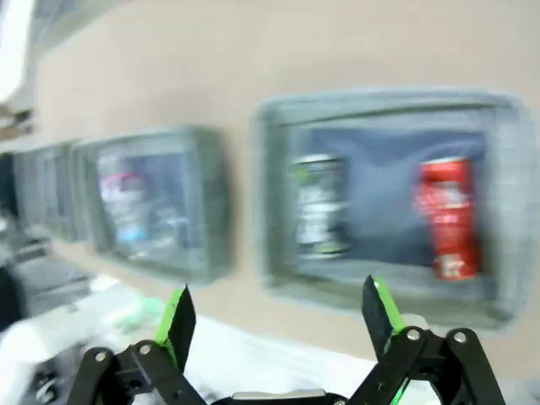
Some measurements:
### How far into the scene is the basket at 507,211, counting from the camera in centimetres?
22.7

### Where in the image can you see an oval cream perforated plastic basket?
Oval cream perforated plastic basket not found.

### Please report the distance between the lens and the spot at pixel 189,69. Report lengths in centimetres.
44.5

### Let me know the depth of the crushed dark can. Report lengths in centimetres.
37.4

